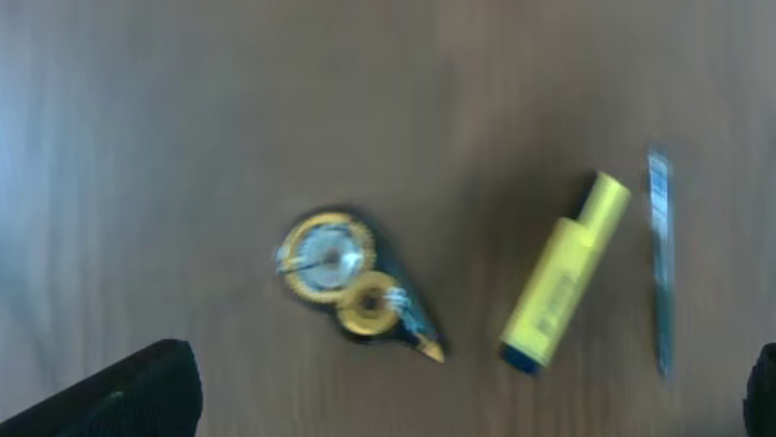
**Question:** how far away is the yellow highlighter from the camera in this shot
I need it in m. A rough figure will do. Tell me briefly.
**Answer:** About 0.32 meters from the camera.

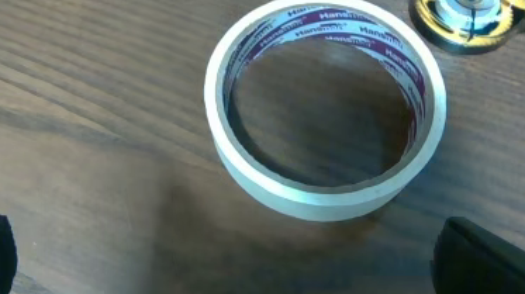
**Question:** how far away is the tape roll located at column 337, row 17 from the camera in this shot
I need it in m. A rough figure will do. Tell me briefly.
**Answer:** About 0.20 meters from the camera.

